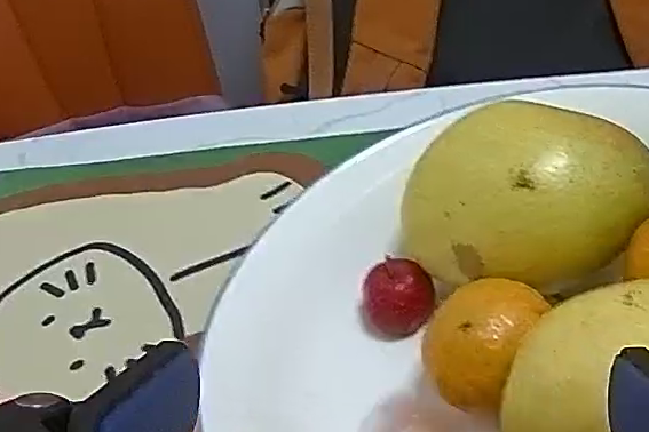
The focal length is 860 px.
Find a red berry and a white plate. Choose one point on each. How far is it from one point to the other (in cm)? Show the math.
Red berry: pixel (397, 288), depth ≈ 27.5 cm
White plate: pixel (295, 370), depth ≈ 26.1 cm
Offset across the image ≈ 4.0 cm
Depth offset = 27.5 − 26.1 = 1.4 cm
Distance = √(offset across the image² + depth offset²) = √(4.0² + 1.4²) = 4.2 cm
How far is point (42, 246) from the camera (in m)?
0.397
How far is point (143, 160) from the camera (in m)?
0.437
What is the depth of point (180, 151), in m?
0.435
